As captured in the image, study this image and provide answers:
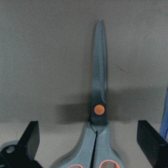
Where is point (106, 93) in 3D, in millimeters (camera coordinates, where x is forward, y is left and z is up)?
(159, -21, -9)

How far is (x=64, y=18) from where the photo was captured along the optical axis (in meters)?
0.14

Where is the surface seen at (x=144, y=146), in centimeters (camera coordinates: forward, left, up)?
(13.1, -4.7, -4.9)

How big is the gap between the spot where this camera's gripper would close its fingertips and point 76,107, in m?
0.02

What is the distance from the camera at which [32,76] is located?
0.499 feet

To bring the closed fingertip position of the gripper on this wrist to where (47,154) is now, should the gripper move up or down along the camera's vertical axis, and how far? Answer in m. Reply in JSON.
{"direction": "down", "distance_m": 0.038}

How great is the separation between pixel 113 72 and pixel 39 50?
7.0cm

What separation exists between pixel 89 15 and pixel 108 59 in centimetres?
4.2

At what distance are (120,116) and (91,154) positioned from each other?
0.05 m

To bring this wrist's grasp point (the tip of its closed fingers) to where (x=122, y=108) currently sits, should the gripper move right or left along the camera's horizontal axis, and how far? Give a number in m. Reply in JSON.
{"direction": "right", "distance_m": 0.034}

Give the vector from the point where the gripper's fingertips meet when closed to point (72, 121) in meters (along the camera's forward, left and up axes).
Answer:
(0.006, 0.016, 0.000)

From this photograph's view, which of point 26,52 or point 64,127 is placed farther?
point 64,127

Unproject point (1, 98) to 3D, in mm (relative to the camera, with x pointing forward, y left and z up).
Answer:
(157, 81, -14)

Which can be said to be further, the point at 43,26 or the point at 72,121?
the point at 72,121

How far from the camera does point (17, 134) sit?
0.17 m

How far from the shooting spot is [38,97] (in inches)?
6.21

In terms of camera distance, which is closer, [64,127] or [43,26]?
[43,26]

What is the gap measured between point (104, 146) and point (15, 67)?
0.379ft

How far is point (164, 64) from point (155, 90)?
0.03 m

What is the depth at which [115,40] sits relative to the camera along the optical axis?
0.15m

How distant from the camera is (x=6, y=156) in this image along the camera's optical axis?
90mm

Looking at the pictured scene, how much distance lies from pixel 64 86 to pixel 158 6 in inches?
4.21

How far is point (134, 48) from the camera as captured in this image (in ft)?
0.49

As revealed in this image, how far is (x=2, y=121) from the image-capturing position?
0.534 feet

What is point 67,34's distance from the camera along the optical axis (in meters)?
0.14
